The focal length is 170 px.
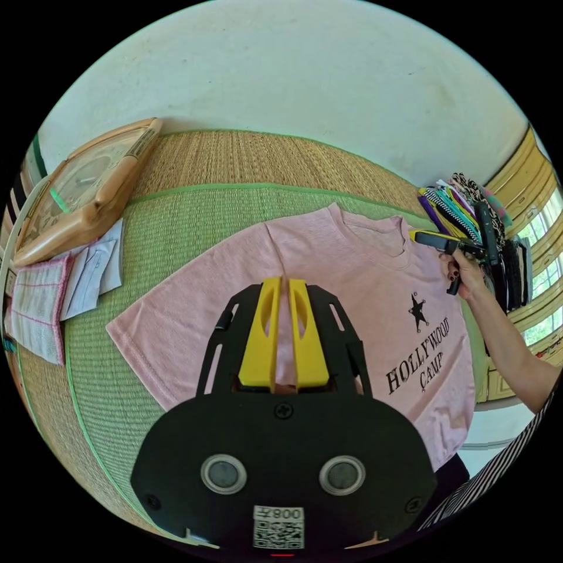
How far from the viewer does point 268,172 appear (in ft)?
1.070

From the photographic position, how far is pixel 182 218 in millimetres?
231

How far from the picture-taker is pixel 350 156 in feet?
1.660

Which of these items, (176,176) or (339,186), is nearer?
(176,176)

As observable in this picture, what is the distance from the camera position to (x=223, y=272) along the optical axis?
0.220 meters

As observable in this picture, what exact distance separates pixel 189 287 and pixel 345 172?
54.6 centimetres

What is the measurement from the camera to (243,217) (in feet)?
0.862

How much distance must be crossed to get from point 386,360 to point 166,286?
368 millimetres

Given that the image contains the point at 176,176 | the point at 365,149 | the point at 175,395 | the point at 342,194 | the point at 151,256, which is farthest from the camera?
the point at 365,149

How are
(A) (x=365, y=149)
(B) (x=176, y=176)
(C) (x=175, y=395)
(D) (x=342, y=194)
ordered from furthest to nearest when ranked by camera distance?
(A) (x=365, y=149)
(D) (x=342, y=194)
(B) (x=176, y=176)
(C) (x=175, y=395)

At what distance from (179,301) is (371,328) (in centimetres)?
29.9

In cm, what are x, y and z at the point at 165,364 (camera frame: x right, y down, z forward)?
(-14.6, 9.5, 15.9)

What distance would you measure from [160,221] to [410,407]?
1.930 ft

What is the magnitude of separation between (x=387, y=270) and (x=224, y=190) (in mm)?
375

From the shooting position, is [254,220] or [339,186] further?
[339,186]

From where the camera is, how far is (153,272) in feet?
0.629

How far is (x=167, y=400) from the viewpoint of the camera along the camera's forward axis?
14.3cm

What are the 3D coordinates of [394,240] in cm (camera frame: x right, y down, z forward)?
(29.4, -12.3, 36.5)

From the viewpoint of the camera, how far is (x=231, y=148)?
332mm

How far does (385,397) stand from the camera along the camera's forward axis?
0.709 ft

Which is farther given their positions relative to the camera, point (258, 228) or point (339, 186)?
point (339, 186)

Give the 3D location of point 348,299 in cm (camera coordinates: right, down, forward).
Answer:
(10.9, 2.1, 26.1)

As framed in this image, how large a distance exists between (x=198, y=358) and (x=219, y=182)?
0.318 metres
